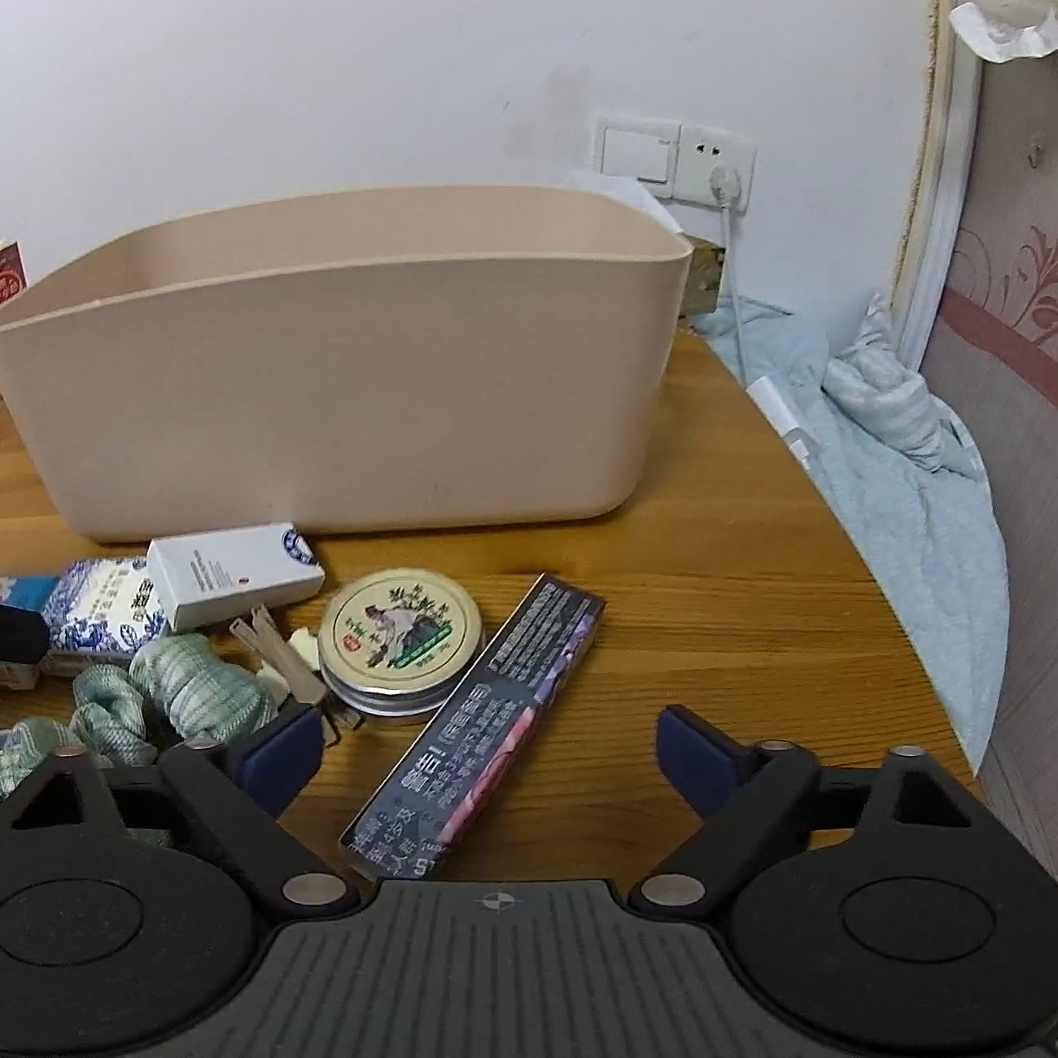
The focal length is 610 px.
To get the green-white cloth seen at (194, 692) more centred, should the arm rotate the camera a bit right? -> no
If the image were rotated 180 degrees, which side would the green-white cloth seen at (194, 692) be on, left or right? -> right
